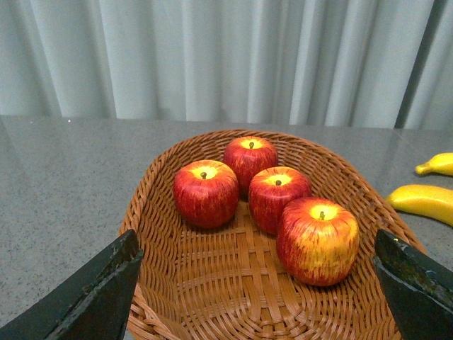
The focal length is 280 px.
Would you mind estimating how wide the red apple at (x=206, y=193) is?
About 68 mm.
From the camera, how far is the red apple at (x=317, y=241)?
About 213 mm.
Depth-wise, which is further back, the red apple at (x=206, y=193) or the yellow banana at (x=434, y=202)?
The yellow banana.
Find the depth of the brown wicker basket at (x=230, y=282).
About 248 mm.
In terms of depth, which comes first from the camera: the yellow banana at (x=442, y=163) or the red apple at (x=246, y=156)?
The red apple.
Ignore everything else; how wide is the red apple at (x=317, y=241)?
About 62 mm.
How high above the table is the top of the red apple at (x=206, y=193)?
About 76 mm.
